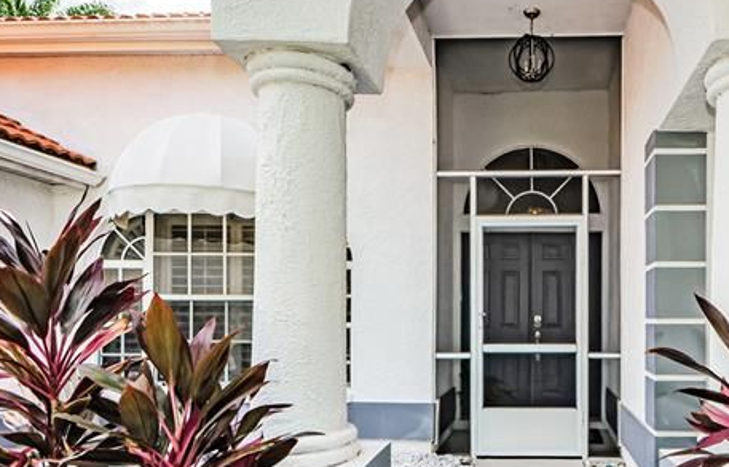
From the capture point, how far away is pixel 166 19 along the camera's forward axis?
8421 mm

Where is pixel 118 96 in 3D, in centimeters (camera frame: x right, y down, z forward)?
(-281, -159, 892)

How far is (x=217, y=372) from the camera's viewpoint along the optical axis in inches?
121

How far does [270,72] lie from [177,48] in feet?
16.0

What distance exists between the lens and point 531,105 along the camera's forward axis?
325 inches

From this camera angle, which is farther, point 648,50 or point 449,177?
point 449,177

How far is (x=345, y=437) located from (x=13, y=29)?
290 inches

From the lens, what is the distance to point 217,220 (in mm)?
8338

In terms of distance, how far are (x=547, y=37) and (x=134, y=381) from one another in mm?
6211

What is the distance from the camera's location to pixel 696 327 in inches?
178

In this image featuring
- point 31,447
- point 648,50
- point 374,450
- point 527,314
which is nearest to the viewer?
point 31,447

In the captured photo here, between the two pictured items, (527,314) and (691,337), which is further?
(527,314)

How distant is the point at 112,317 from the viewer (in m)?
3.52

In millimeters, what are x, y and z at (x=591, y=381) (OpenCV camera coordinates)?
(3220, 2101, 7716)

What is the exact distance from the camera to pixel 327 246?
3.87 metres

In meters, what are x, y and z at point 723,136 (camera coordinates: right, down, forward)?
(2.23, -0.62, 3.35)

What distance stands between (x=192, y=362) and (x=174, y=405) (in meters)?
0.21

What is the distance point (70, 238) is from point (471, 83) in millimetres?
6199

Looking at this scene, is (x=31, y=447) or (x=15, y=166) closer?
(x=31, y=447)

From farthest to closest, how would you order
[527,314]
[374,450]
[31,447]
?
[527,314], [374,450], [31,447]

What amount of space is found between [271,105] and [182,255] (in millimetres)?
4797

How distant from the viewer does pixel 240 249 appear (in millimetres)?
8241

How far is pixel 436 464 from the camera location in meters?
6.53
